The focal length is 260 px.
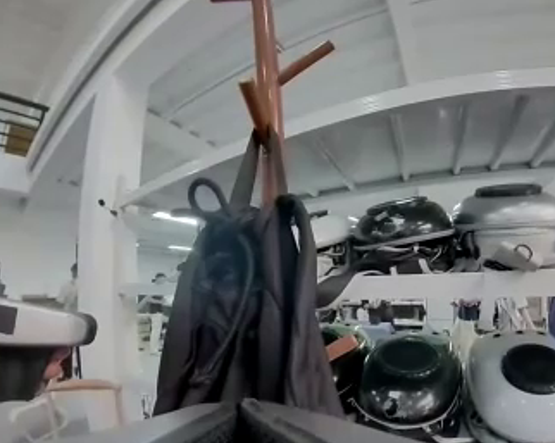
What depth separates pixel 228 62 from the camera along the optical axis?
66.00 inches

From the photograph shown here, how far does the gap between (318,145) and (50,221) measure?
14.426ft

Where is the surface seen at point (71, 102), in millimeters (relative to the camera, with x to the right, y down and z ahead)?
(-1621, -1061, 1715)

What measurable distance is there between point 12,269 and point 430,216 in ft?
15.566

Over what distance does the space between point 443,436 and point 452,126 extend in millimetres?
814

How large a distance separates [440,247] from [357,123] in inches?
15.15

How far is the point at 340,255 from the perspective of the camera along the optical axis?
0.789 meters

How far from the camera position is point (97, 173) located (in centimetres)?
118.8

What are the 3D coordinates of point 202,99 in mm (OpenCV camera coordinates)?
(-572, -1004, 2011)

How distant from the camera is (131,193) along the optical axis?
115.3 cm

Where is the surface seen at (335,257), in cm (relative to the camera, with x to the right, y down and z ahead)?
(17.5, 10.6, 78.5)

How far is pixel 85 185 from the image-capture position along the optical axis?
1.256 m

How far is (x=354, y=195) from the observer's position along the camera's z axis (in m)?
1.248

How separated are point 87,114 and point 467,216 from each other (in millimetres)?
2257

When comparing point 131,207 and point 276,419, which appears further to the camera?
point 131,207

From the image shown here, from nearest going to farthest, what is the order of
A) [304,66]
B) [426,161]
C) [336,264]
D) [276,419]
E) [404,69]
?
[276,419]
[304,66]
[336,264]
[426,161]
[404,69]

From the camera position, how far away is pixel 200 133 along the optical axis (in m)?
2.518

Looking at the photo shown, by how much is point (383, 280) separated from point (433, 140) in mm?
532

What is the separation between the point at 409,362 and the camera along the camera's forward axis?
615 millimetres

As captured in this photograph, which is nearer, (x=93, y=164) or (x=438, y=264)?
(x=438, y=264)

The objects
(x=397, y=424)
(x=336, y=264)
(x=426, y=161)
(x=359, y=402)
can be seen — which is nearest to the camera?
(x=397, y=424)

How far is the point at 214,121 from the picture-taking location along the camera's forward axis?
234.4 cm

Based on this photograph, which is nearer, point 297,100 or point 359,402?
point 359,402
